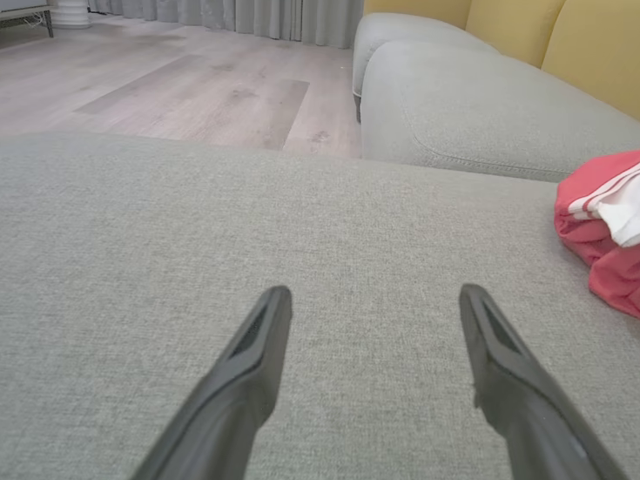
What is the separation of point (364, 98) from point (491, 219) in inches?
44.82

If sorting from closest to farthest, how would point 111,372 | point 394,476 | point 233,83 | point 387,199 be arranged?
point 394,476 < point 111,372 < point 387,199 < point 233,83

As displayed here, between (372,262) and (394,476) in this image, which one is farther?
(372,262)

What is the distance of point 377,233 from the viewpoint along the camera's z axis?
0.272 m

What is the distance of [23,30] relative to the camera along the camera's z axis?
266.2 cm

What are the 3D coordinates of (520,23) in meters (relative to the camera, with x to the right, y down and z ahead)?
(0.803, -0.872, 1.664)

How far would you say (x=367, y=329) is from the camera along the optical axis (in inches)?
7.82

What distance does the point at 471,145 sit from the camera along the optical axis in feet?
1.923

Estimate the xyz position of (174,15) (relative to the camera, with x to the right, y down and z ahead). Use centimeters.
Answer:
(-108.1, -168.8, 342.2)

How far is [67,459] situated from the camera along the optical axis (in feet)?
0.482

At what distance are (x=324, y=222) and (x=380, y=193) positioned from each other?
2.78 inches

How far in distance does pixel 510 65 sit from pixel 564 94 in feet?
1.008

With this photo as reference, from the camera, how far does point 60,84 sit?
1.787 meters

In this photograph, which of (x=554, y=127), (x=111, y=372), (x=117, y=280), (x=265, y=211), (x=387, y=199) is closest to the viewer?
(x=111, y=372)

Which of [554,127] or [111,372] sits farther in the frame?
[554,127]

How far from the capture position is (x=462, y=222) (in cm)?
29.2

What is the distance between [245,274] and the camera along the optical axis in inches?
9.00

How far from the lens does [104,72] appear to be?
2.023m

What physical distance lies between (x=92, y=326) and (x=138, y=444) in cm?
6.5

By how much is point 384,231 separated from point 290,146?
48.66 inches

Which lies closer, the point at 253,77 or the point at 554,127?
the point at 554,127

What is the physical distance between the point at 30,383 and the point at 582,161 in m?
0.653

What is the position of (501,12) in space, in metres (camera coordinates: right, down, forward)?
(0.828, -1.046, 1.912)
